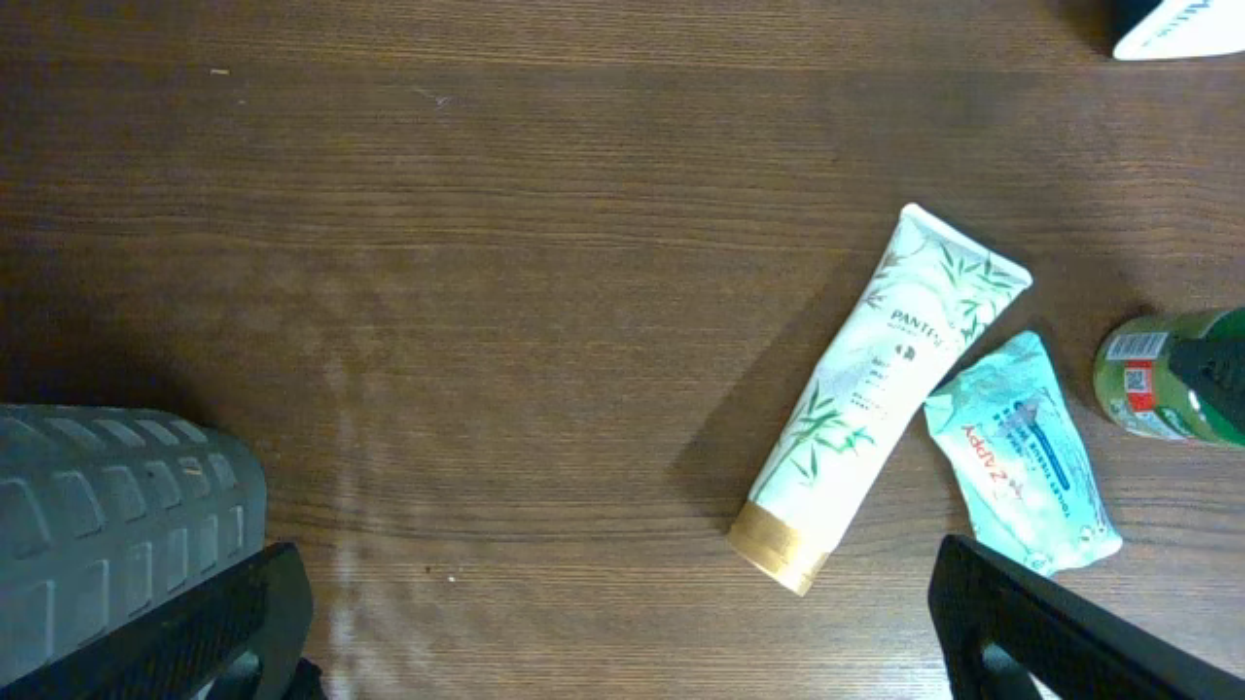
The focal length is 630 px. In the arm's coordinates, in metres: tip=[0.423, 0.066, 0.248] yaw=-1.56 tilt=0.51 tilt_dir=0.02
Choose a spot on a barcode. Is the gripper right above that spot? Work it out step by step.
Barcode: at (1138, 347)
Spot straight below the gripper: (625, 437)
Offset right in the image ≈ 0.262 m
Offset up in the image ≈ 0.051 m
Image right, in the arm's axes = (cos(yaw), sin(yaw)) = (cos(-1.56), sin(-1.56)) = (0.011, -1.000)
Image up, in the arm's axes = (-sin(yaw), cos(yaw)) = (1.000, 0.011)
Move = offset right * image right + offset up * image up = 0.262 * (0.011, -1.000) + 0.051 * (1.000, 0.011) = (0.054, -0.261) m
New position = tip + move = (0.423, 0.066) + (0.054, -0.261) = (0.477, -0.195) m
Length of the move = sqrt(0.054^2 + (-0.261)^2) = 0.267 m
Lined up (within 0.02 m)? 0.267 >= 0.02, so no
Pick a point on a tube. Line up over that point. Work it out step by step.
Tube: at (944, 284)
Spot straight below the gripper: (625, 437)
Offset right in the image ≈ 0.167 m
Offset up in the image ≈ 0.083 m
Image right, in the arm's axes = (cos(yaw), sin(yaw)) = (cos(-1.56), sin(-1.56)) = (0.011, -1.000)
Image up, in the arm's axes = (-sin(yaw), cos(yaw)) = (1.000, 0.011)
Move = offset right * image right + offset up * image up = 0.167 * (0.011, -1.000) + 0.083 * (1.000, 0.011) = (0.085, -0.166) m
New position = tip + move = (0.423, 0.066) + (0.085, -0.166) = (0.508, -0.100) m
Length of the move = sqrt(0.085^2 + (-0.166)^2) = 0.186 m
Lined up to begin with (within 0.02 m)? 0.186 >= 0.02, so no
